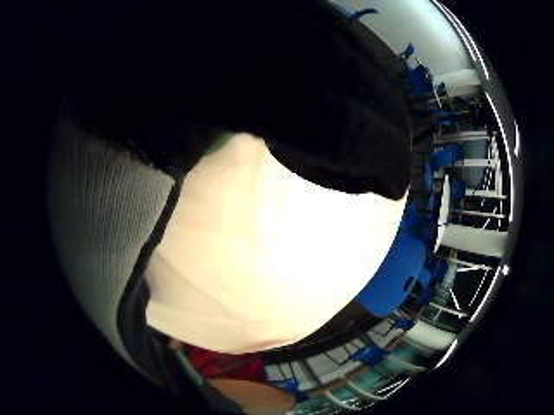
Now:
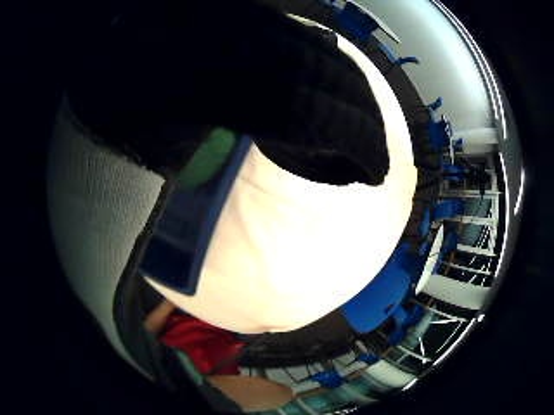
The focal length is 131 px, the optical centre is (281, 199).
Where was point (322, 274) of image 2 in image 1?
[300, 287]
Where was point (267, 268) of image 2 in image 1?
[219, 298]
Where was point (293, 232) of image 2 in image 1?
[227, 252]
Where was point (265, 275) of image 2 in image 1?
[222, 305]
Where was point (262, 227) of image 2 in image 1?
[184, 256]
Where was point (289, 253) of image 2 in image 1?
[236, 277]
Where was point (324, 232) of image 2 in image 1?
[278, 238]
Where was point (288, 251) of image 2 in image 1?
[233, 276]
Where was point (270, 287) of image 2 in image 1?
[236, 314]
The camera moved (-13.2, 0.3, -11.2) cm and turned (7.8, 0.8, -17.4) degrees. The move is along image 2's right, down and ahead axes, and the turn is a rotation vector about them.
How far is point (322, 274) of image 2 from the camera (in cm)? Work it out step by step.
Match in image 1: (300, 287)
Lens distortion: too large to triangulate
Depth ≈ 30.6 cm
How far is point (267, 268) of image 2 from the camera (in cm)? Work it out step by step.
Match in image 1: (219, 298)
Lens distortion: too large to triangulate
Depth ≈ 26.8 cm
